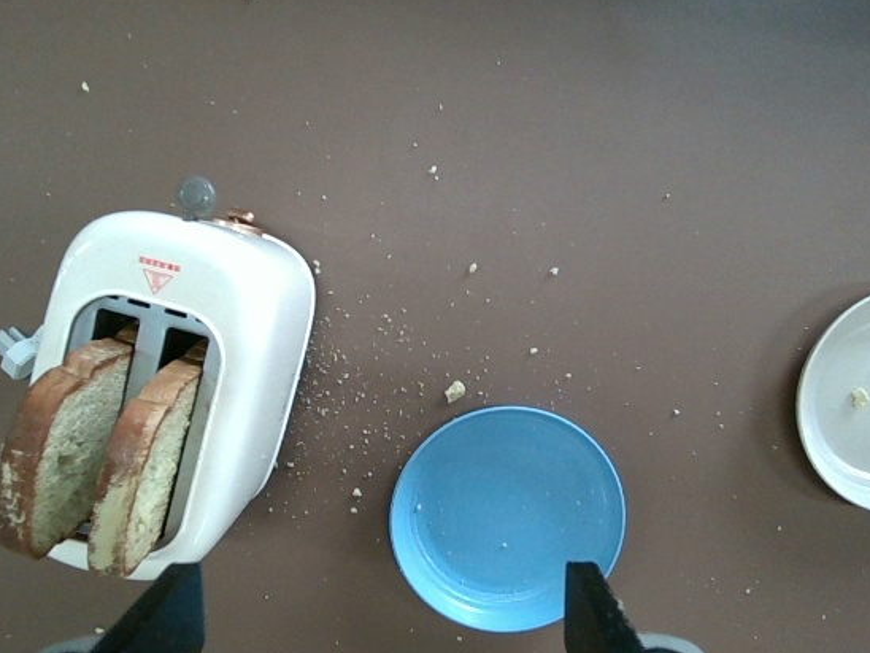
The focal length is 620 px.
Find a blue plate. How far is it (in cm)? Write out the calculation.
Location: (508, 494)
Edges: (420, 596), (591, 437)
Apparent size = sqrt((591 - 420)**2 + (596 - 437)**2) = 233 px
Physical size ~ 19.7 cm
Depth = focal length * physical size / apparent size = 620 * 19.7 / 233 = 52.4 cm
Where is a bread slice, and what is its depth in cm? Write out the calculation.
Location: (54, 447)
Edges: (25, 553), (84, 345)
Apparent size = sqrt((84 - 25)**2 + (553 - 345)**2) = 216 px
Physical size ~ 10.7 cm
Depth = focal length * physical size / apparent size = 620 * 10.7 / 216 = 30.7 cm
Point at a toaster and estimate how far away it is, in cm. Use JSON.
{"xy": [191, 278], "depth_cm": 34.8}
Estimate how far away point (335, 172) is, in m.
0.500
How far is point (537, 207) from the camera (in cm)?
50.7
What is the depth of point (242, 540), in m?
0.534
